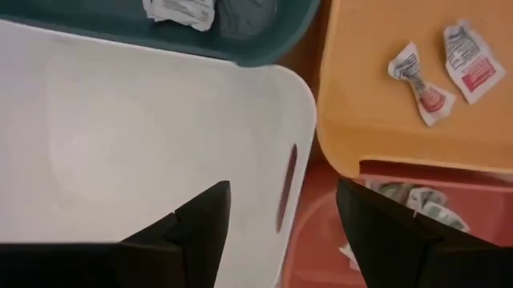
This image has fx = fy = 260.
How far is the white packet near (476, 71) from my fingertips? Answer: 7.6 in
